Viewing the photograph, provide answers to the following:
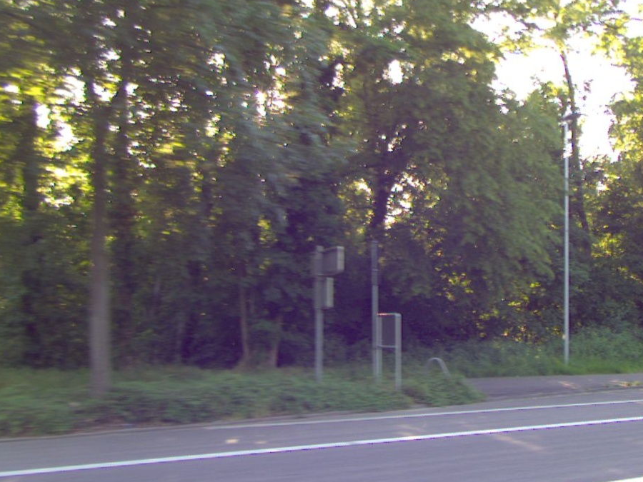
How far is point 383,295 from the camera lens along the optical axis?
92.4 ft

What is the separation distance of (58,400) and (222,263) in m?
9.15

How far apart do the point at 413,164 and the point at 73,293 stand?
954 cm

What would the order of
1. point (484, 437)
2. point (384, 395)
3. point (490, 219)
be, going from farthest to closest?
1. point (490, 219)
2. point (384, 395)
3. point (484, 437)

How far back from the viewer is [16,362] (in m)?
18.3

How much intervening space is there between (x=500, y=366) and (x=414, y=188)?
623 centimetres

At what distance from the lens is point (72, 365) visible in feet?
64.5

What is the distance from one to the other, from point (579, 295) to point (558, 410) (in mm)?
20920

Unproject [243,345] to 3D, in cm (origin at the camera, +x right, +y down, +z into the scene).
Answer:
(-226, 299, 2085)

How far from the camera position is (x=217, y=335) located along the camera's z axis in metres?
22.0

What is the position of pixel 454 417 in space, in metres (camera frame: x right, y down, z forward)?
(2.21, 2.81, 11.39)

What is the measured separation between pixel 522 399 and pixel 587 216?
22330 millimetres

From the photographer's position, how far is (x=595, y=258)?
33.1m

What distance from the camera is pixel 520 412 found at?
11.9 meters

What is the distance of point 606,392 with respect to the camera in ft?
52.1

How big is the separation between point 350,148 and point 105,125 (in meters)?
3.67

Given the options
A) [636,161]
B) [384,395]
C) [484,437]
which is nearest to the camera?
[484,437]

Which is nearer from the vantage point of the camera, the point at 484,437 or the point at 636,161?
the point at 484,437

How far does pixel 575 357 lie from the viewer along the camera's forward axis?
23.7 m

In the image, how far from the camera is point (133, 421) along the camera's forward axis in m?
11.2

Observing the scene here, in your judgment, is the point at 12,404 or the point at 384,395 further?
the point at 384,395

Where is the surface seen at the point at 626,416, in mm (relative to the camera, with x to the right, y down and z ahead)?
(4862, 2669, 10644)

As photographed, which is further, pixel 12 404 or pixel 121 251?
pixel 121 251
